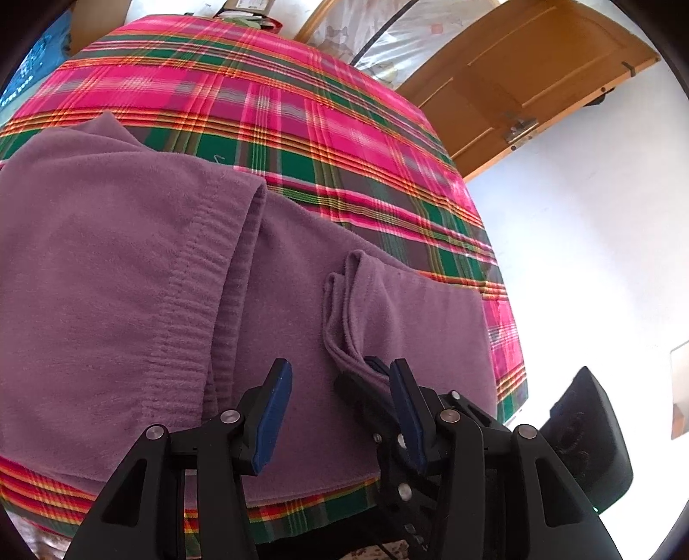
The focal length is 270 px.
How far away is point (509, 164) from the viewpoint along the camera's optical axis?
1.059m

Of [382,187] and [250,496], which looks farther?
[382,187]

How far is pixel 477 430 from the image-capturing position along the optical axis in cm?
6.7

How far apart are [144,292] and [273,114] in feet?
0.779

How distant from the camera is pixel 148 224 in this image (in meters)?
0.099

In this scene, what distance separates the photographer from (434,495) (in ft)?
0.289

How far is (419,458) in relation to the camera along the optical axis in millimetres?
66

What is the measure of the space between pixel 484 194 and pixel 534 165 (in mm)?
340

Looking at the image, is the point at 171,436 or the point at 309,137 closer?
the point at 171,436

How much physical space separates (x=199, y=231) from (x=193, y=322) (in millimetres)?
43

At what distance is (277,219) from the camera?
6.23 inches

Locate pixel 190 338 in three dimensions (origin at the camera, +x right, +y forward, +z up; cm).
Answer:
(-6.6, 9.9, -1.8)

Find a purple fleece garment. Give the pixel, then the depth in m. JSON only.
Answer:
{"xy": [129, 259], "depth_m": 0.091}

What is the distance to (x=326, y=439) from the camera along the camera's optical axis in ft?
0.444

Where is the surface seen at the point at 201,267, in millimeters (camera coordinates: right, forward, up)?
(-65, 109, 13)

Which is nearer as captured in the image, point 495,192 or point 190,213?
point 190,213

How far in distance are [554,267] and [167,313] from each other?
4.405 ft

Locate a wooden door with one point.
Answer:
(538,78)

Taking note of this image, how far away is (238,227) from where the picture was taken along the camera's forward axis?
11.9 centimetres
